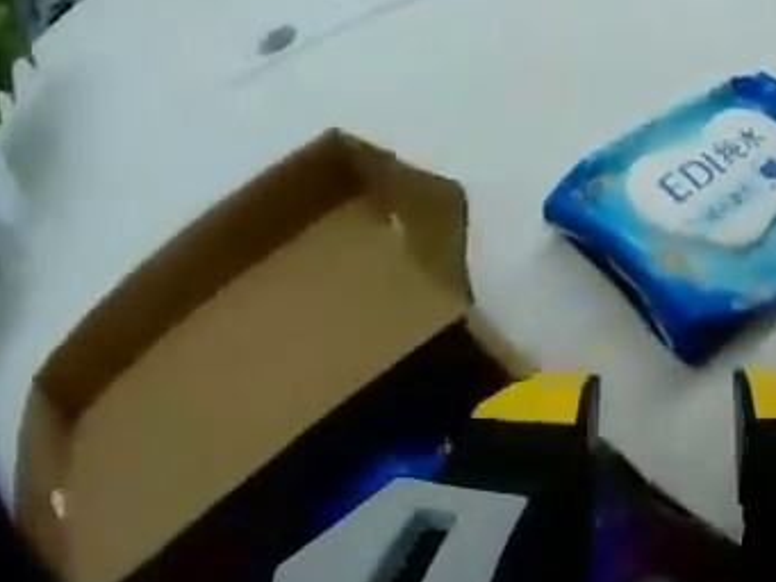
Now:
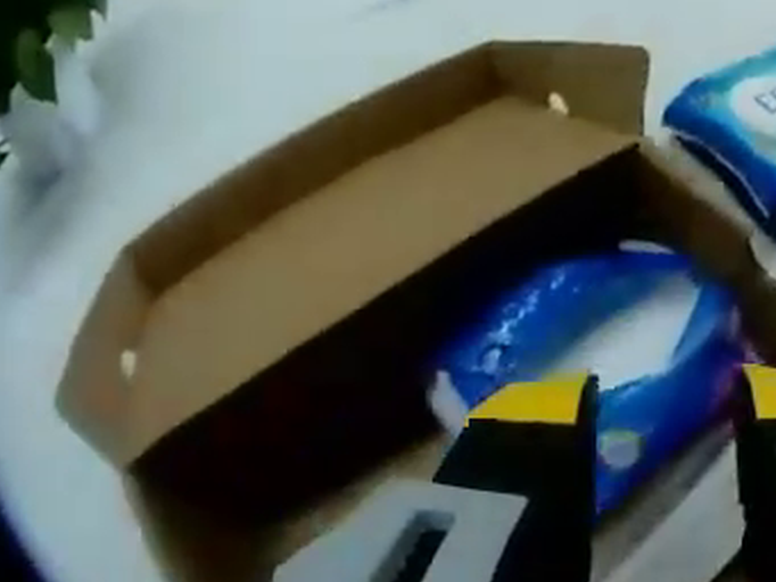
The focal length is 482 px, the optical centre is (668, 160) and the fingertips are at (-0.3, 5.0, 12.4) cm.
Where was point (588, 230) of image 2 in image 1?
[431, 412]
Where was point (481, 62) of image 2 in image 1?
[329, 155]
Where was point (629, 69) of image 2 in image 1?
[450, 209]
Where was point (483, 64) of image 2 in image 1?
[333, 157]
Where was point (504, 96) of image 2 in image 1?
[357, 197]
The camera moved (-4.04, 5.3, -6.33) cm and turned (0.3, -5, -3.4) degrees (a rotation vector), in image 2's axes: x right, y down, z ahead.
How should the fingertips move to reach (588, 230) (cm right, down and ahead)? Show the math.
Match in image 1: (431, 412)
Lens distortion: too large to triangulate
Depth ≈ 20.8 cm
Right of the camera = (x - centre x) * depth / focal length = (588 - 668) * 20.8 / 482 = -3.5 cm
Down from the camera = (y - centre y) * depth / focal length = (230 - 160) * 20.8 / 482 = 3.0 cm
Offset = (right, down, depth) - fingertips = (-3.5, 3.0, 20.8) - (-0.3, 5.0, 12.4) = (-3.2, -2.0, 8.4) cm
If I closed now, would that point be between the fingertips? no
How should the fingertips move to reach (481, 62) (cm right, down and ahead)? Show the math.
Match in image 1: (329, 155)
Lens distortion: too large to triangulate
Depth ≈ 29.3 cm
Right of the camera ≈ -12.2 cm
Down from the camera ≈ -6.4 cm
Offset = (right, down, depth) - fingertips = (-12.2, -6.4, 29.3) - (-0.3, 5.0, 12.4) = (-11.9, -11.4, 16.9) cm
If I closed now, would that point be between the fingertips? no
